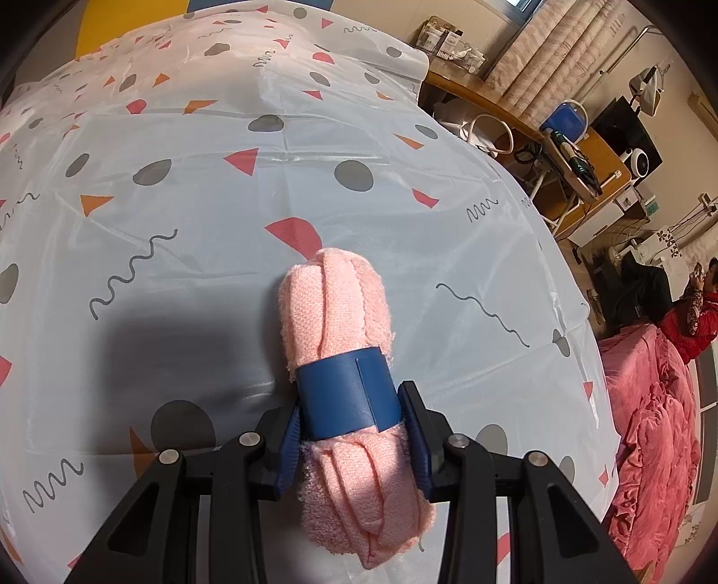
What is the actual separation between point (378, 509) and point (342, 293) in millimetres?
84

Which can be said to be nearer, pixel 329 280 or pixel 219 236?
pixel 329 280

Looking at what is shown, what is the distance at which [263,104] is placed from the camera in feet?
0.64

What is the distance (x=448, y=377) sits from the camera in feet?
0.50

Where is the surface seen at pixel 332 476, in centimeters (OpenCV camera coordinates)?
(-0.7, 5.7, 8.4)

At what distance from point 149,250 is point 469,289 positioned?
8.34 inches

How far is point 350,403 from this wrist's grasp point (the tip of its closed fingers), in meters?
0.04

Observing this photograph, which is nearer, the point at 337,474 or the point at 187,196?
the point at 337,474

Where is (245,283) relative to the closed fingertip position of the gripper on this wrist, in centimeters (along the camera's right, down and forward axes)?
(-5.7, -5.3, 0.7)

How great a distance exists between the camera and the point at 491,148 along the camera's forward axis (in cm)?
67.8

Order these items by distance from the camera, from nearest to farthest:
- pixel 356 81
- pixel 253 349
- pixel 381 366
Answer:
pixel 381 366
pixel 253 349
pixel 356 81

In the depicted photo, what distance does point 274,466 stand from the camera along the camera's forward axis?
0.07 meters

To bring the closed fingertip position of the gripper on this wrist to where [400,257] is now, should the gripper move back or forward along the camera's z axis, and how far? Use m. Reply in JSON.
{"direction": "forward", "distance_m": 0.049}

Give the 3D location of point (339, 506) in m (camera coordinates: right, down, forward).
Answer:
(-0.005, 0.068, 0.080)

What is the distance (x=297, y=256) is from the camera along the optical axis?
6.01 inches

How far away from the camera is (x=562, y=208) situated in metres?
1.22

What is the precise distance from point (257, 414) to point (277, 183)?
0.482 feet

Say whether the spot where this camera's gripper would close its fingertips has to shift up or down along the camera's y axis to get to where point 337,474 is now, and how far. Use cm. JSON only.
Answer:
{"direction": "down", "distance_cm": 2.0}

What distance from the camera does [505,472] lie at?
6.4cm

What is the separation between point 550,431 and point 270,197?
27.1cm

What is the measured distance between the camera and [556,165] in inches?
35.76

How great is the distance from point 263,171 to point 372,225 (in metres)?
0.09

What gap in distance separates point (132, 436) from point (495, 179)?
1.348 ft

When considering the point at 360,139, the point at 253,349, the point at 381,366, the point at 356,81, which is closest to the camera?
the point at 381,366

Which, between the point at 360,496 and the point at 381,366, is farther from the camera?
the point at 381,366

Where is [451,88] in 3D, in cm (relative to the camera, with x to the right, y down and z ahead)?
(23.4, -53.4, 45.8)

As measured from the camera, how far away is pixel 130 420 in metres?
0.09
